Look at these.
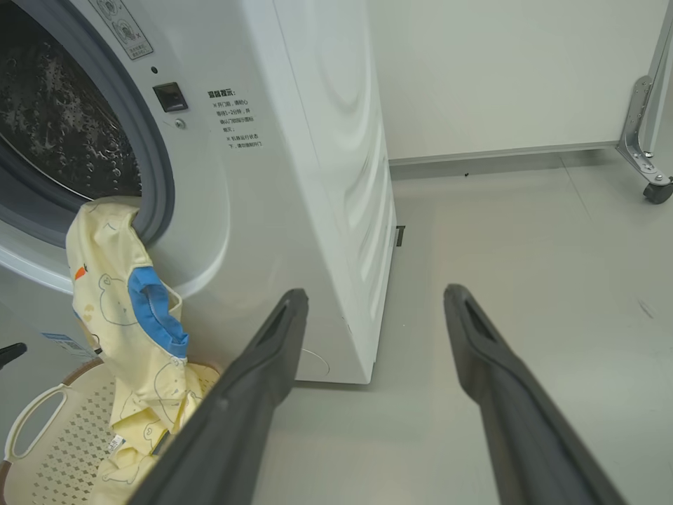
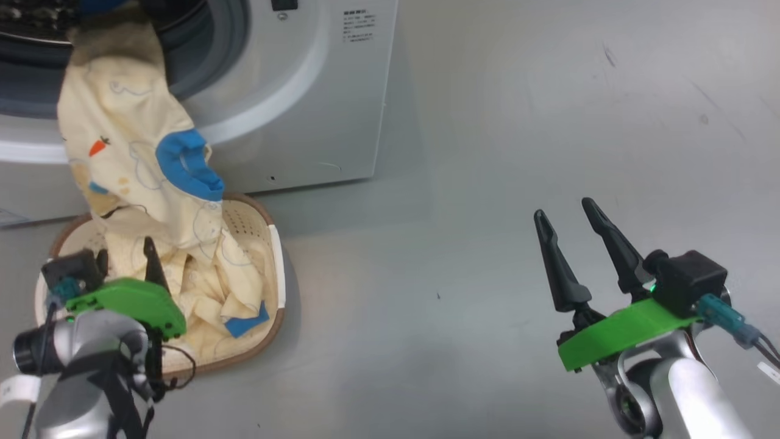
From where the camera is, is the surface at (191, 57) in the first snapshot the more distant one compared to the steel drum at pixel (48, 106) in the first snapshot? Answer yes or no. No
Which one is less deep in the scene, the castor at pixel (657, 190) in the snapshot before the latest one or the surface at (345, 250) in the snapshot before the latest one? surface at (345, 250) in the snapshot before the latest one
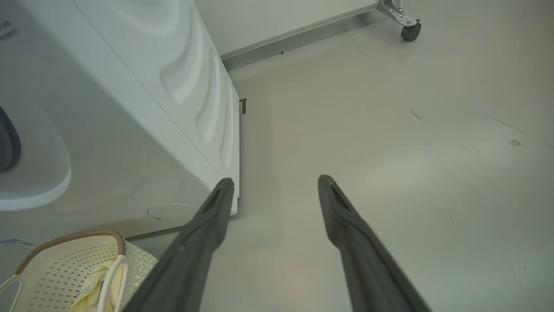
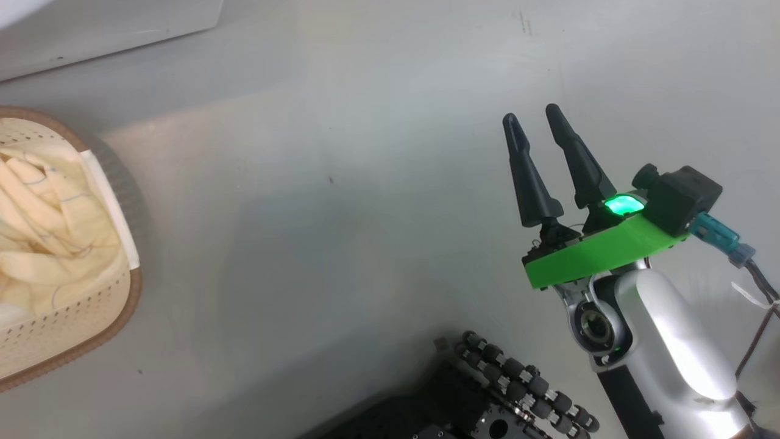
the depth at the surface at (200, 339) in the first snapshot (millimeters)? 540
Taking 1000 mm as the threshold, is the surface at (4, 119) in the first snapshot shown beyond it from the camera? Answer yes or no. No
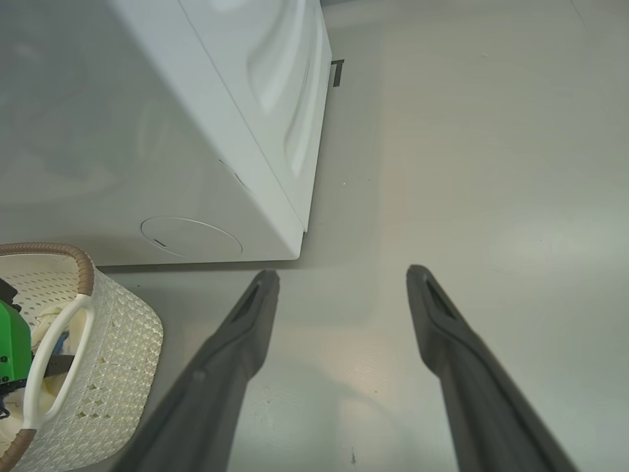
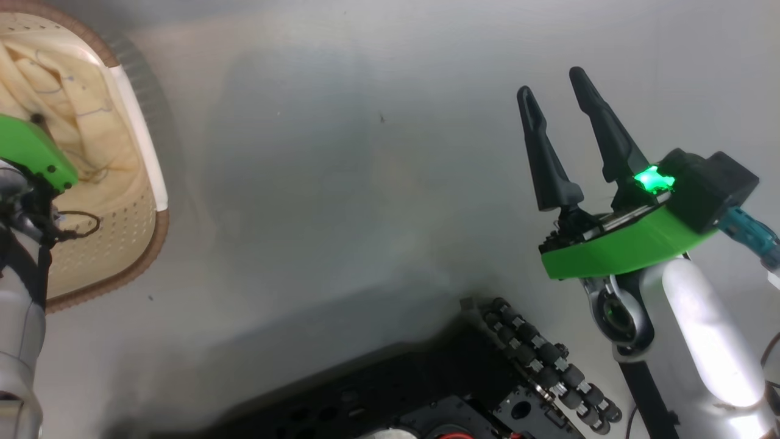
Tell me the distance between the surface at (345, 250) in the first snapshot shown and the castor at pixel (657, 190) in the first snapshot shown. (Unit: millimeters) 786
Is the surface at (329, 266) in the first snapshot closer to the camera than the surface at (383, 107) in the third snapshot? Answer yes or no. Yes
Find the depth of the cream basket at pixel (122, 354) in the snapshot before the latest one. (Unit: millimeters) 347
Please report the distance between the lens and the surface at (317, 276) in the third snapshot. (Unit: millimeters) 371
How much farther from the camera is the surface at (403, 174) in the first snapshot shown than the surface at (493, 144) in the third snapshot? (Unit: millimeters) 604
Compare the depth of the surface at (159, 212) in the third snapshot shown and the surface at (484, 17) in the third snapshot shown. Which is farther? surface at (484, 17) in the third snapshot shown
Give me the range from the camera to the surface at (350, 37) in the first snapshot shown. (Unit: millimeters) 447
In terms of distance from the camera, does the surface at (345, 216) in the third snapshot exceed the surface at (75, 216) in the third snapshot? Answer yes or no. No
